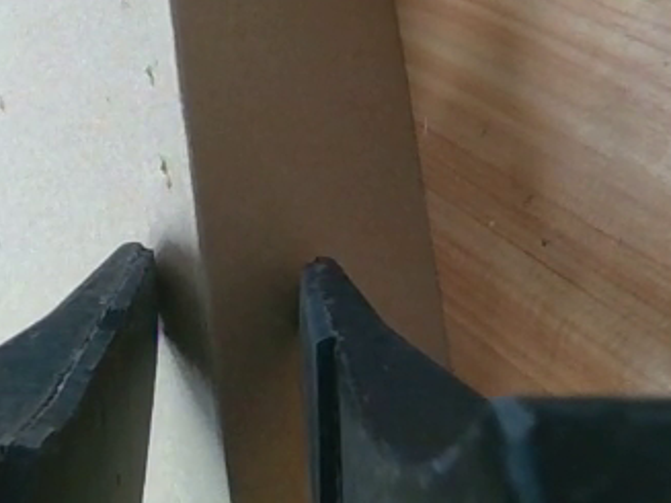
(1) Of the surface at <460, 196> and the surface at <591, 70>, which sits deeper in the scene? Use a full sentence.
Solution: Comparing the surface at <591, 70> and the surface at <460, 196>, the more distant object is the surface at <460, 196>.
(2) How far into the scene is the surface at <653, 426>, counting from the camera in centimeters? Use a full sentence.
Solution: In this image, the depth of the surface at <653, 426> is roughly 3.7 centimeters.
(3) Depth to the surface at <470, 339>, please. Use centimeters. Use a full sentence.
Solution: The depth of the surface at <470, 339> is 17.8 centimeters.
(4) Where along the depth axis is the surface at <571, 81>, counting from the camera in centimeters? Use a full sentence.
Solution: The camera's distance to the surface at <571, 81> comes out to 15.4 centimeters.
(5) Camera-to-surface at <532, 354> range in centimeters? Use a full sentence.
Solution: The picture puts the surface at <532, 354> at a depth of 16.8 centimeters.
(6) Depth reading at the surface at <138, 341> in centimeters? Use a full sentence.
Solution: In camera coordinates, the surface at <138, 341> has a depth of 12.0 centimeters.
